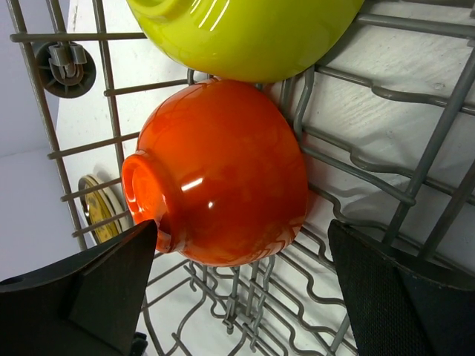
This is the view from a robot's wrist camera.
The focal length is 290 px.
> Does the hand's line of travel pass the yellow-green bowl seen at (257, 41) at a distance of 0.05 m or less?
No.
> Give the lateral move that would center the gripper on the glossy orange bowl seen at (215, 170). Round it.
Left: 1 cm.
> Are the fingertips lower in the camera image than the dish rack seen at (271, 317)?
No.
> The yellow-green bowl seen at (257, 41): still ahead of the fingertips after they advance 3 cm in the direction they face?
No.
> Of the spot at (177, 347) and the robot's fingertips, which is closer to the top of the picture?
The robot's fingertips.
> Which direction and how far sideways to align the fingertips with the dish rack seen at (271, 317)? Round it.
Right: 2 cm.
